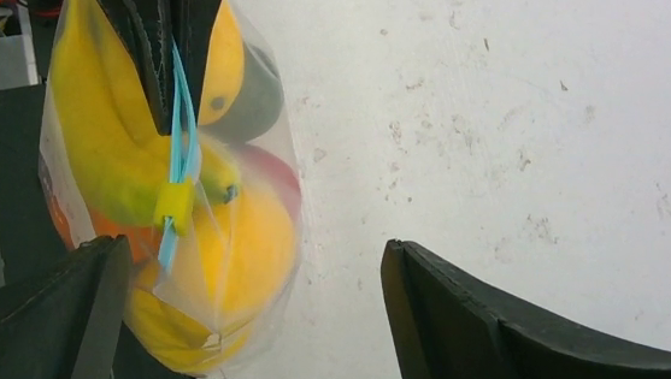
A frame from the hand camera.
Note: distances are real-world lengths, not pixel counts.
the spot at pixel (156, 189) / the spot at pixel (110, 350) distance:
0.081 m
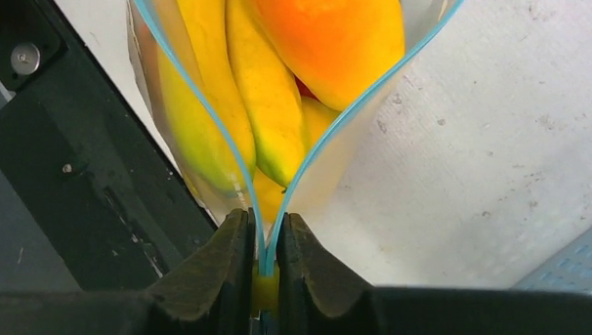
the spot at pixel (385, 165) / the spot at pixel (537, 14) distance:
0.160 m
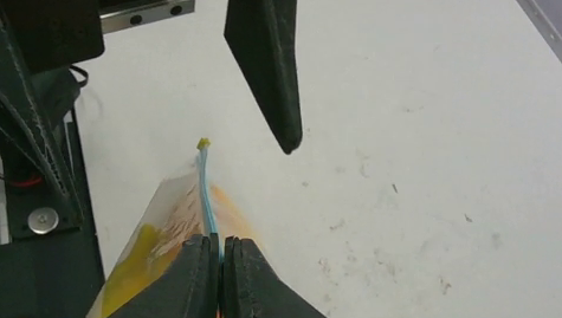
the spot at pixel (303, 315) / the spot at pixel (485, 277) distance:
0.559 m
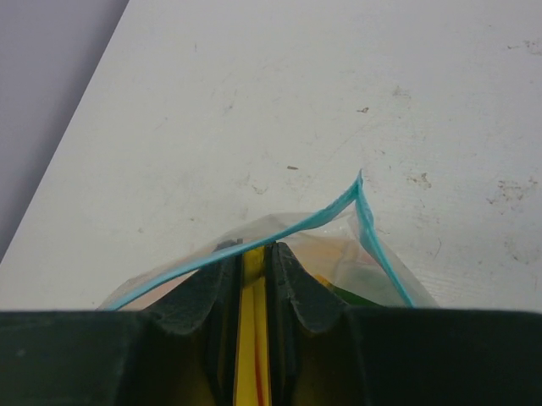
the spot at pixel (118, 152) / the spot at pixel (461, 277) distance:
0.429 m
